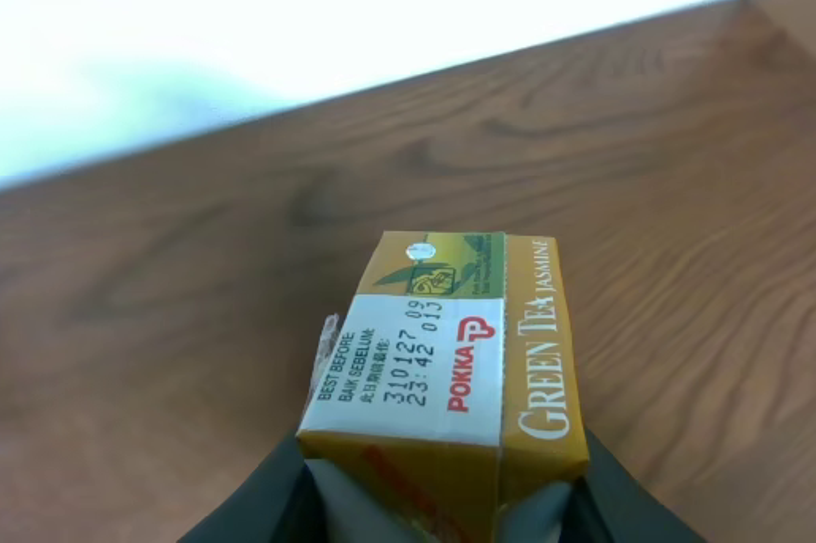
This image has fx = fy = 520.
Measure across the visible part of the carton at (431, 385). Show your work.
Actual size ≈ 3.8 cm
Edges: (314, 385), (576, 387)
Size in the image = √((576 − 314)² + (387 − 385)²) = 262 px
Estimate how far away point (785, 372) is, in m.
0.34
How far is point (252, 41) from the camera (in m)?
0.33
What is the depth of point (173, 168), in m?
0.35
